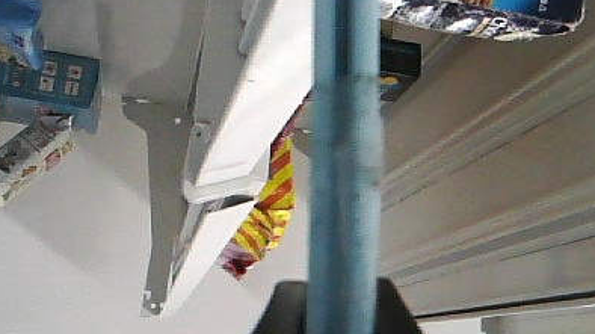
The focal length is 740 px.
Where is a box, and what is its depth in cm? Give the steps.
Location: (65, 86)
Edges: (43, 112), (51, 52)
Apparent size = sqrt((51 - 43)^2 + (112 - 52)^2) = 61 px
True size: about 9.1 cm
Depth = focal length * true size / apparent size = 740 * 9.1 / 61 = 110.4 cm
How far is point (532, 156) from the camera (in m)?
0.696
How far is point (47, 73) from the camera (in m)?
1.091
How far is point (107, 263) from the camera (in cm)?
136.2
